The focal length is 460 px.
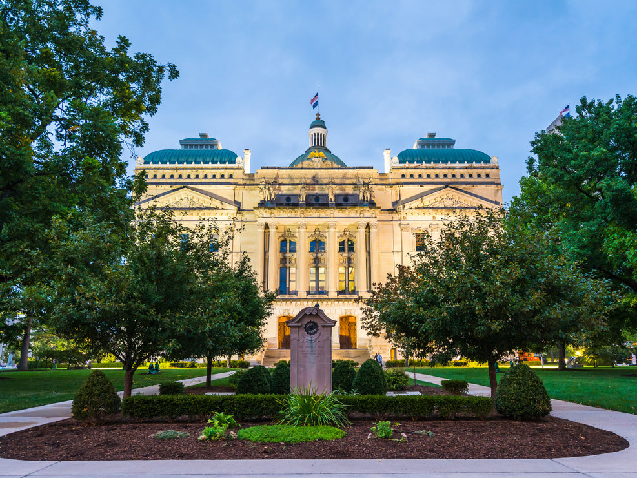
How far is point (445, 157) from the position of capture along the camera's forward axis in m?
72.1

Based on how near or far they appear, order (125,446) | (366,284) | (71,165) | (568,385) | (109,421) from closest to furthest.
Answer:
(125,446), (109,421), (71,165), (568,385), (366,284)

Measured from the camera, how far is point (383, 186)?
7009 centimetres

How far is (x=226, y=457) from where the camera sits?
8.82 m

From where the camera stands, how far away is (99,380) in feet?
41.4

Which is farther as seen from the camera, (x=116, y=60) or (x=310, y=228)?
(x=310, y=228)

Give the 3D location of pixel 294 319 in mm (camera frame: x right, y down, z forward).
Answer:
(-833, 2803, 16206)

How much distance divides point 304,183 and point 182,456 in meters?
60.7

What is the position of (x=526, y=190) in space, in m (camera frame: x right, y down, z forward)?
(16.15, -3.79, 36.01)

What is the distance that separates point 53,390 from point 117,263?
1382 centimetres

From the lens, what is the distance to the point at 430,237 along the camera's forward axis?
19328 millimetres

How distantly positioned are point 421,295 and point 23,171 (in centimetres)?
1587

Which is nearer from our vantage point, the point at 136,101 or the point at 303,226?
the point at 136,101

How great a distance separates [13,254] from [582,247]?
31.5m

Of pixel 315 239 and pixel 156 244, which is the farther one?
pixel 315 239

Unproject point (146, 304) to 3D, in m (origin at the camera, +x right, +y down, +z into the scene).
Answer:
(-5.08, 1.94, 13.77)

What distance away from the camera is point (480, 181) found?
69914mm

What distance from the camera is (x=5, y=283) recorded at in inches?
634

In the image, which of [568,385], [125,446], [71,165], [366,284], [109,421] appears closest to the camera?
[125,446]

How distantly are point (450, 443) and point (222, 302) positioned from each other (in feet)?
26.3

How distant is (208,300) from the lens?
14.7 meters

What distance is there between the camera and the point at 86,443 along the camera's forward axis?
10018mm

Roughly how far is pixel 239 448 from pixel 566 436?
24.2 ft
